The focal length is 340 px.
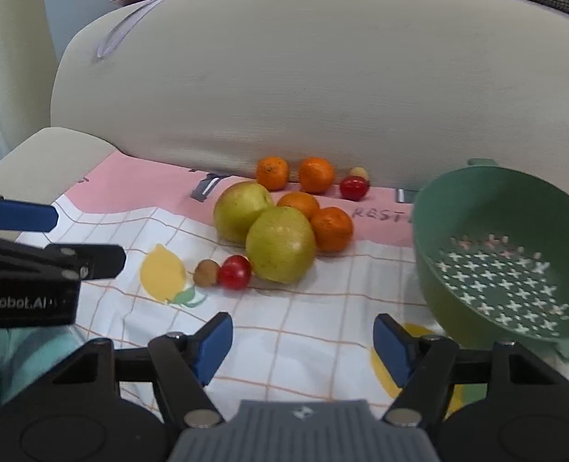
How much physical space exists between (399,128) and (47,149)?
59.2 cm

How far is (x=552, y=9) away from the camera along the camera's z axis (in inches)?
11.88

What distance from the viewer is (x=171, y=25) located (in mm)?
447

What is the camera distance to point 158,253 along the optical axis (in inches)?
13.52

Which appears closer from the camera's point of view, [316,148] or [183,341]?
[183,341]

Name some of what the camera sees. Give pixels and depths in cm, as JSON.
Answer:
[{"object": "empty green colander", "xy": [514, 260], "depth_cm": 30.2}, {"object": "small brown fruit", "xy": [206, 272], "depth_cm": 31.8}]

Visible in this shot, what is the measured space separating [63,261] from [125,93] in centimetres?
49.3

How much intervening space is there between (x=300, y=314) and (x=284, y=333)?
24 millimetres

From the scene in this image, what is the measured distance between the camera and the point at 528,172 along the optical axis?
36.8 cm

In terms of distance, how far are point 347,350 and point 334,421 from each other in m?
0.220

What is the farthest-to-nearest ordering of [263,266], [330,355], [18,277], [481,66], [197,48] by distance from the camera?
[197,48] → [481,66] → [263,266] → [330,355] → [18,277]

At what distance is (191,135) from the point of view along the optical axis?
49.3 centimetres

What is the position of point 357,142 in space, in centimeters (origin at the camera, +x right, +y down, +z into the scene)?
(9.3, -11.5, 42.6)

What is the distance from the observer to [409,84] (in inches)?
14.93

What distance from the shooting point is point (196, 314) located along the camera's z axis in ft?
0.983

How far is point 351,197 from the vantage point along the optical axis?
41.6 cm

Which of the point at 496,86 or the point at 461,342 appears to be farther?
the point at 496,86

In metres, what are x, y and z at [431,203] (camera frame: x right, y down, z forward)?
(0.133, -0.026, 0.291)
